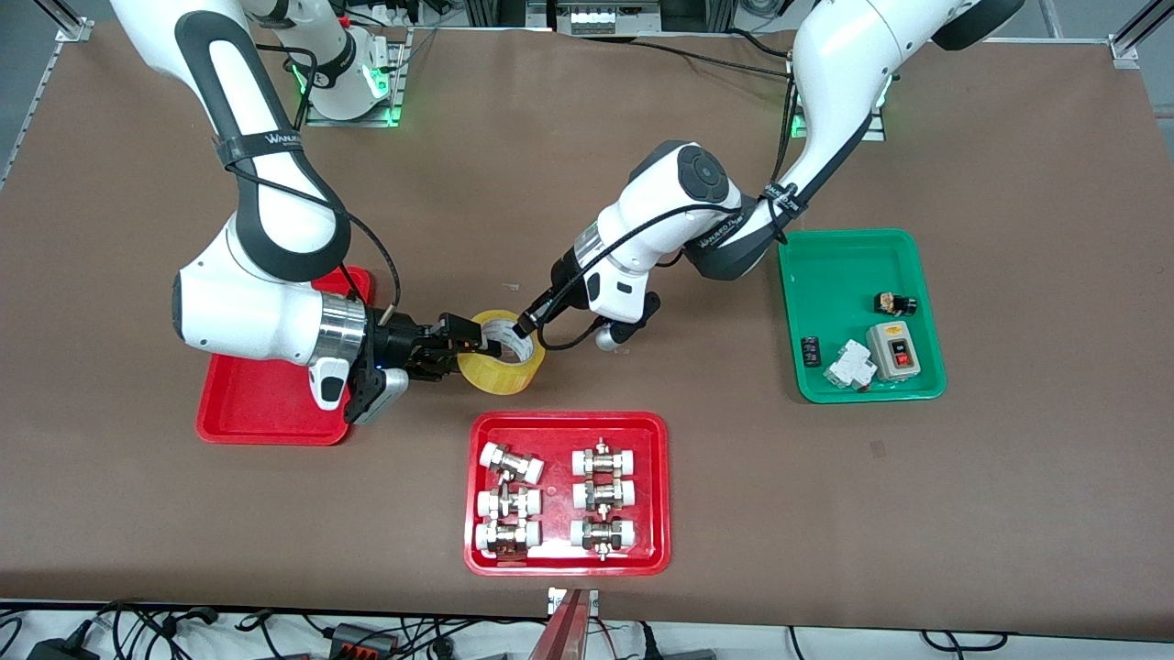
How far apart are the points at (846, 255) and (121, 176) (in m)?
1.476
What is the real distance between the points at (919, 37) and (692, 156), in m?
0.262
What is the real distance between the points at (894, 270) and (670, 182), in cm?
75.0
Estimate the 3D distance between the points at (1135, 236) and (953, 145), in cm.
38.3
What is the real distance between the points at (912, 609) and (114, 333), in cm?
148.8
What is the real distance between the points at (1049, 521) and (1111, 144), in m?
0.819
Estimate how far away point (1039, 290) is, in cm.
114.9
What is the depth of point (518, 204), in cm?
120.9
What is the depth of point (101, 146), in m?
1.256
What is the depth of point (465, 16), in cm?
218.7
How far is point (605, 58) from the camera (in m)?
1.313
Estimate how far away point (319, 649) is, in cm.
95.1
